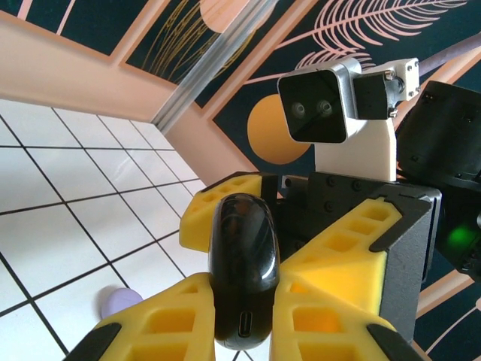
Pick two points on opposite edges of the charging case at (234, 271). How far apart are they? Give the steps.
Actual span: about 1.9 cm
Edge pixels: (209, 271), (279, 271)
Span in pixels = 279 - 209 = 70 px
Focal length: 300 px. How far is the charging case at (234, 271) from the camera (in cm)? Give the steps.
Distance from the camera = focal length * actual span / span in pixels = 300 * 1.9 / 70 = 8.1 cm
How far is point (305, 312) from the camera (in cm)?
7.0
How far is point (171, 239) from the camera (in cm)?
49.2
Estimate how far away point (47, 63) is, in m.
0.48
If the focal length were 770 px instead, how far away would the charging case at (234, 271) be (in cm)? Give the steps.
Distance from the camera = focal length * actual span / span in pixels = 770 * 1.9 / 70 = 20.9 cm
